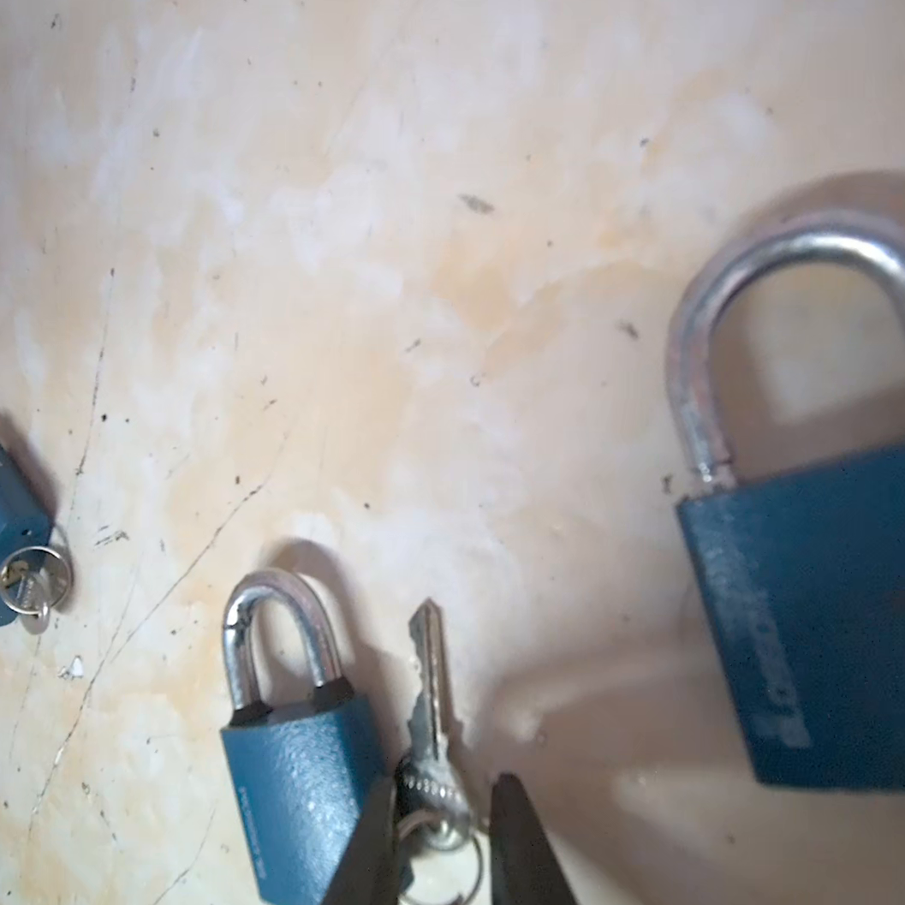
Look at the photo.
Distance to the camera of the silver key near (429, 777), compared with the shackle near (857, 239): farther.
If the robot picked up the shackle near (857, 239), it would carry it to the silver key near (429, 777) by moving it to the left in the frame.
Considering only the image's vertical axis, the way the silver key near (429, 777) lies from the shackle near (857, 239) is down.
